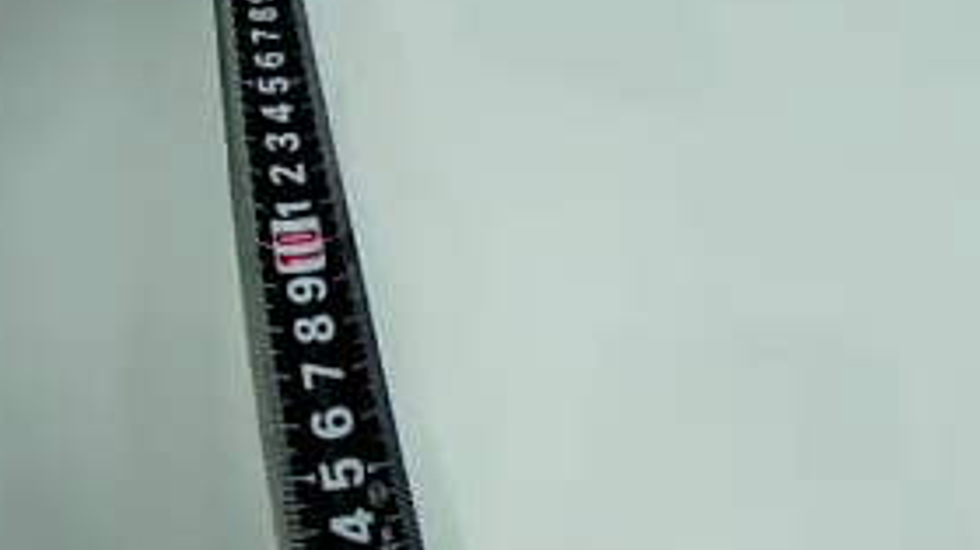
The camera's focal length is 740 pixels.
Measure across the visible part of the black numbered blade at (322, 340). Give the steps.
Physical span ≈ 2.3 cm
Edges: (257, 355), (373, 329)
Apparent span = √((373 - 257)² + (355 - 329)²) = 119 px
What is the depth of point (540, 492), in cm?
13.9
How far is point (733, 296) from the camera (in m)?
0.153
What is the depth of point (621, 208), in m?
0.164
